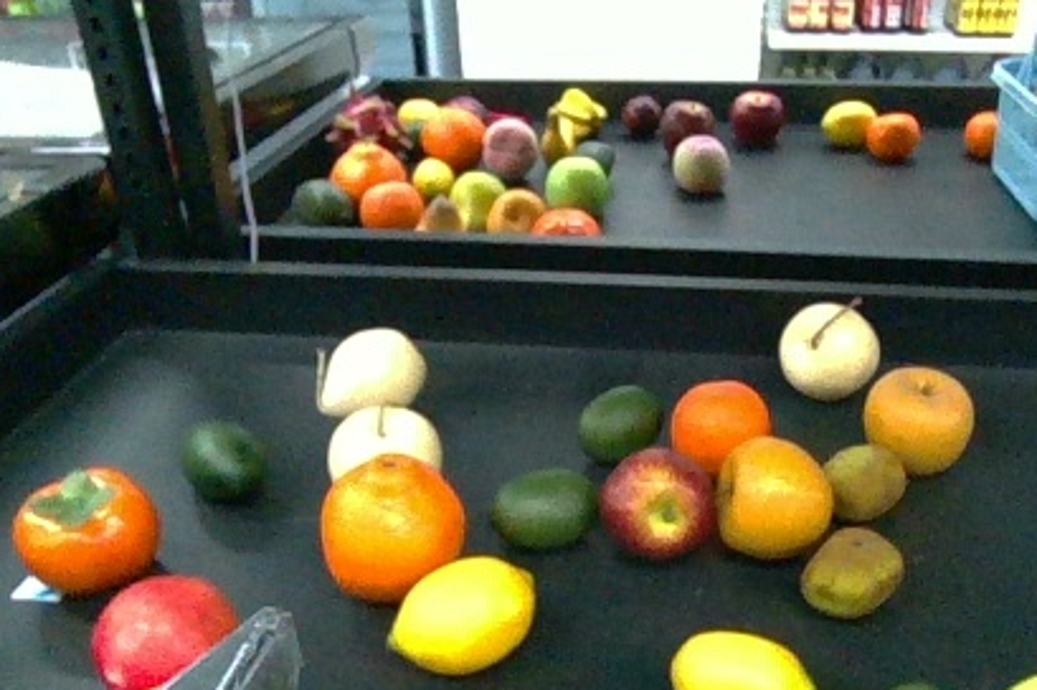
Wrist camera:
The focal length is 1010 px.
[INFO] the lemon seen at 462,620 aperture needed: 3.0 in
